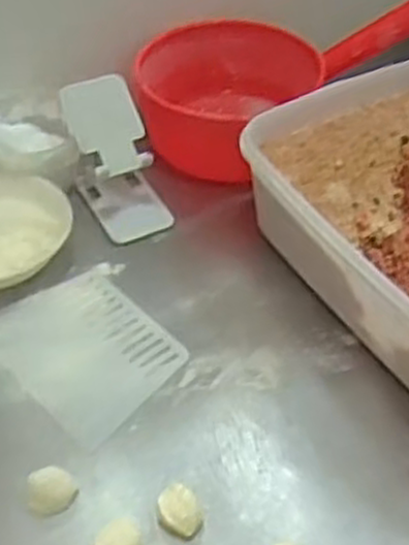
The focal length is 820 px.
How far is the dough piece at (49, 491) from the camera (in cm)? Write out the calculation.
Edges: (26, 490), (78, 490)
Actual size ≈ 3.7 cm
Size in the image = 78 - 26 = 52 px
Depth = focal length * actual size / size in the image = 820 * 3.7 / 52 = 58.3 cm
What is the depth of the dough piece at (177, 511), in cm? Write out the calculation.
Edges: (180, 483), (180, 538)
Actual size ≈ 3.9 cm
Size in the image = 538 - 483 = 55 px
Depth = focal length * actual size / size in the image = 820 * 3.9 / 55 = 58.1 cm
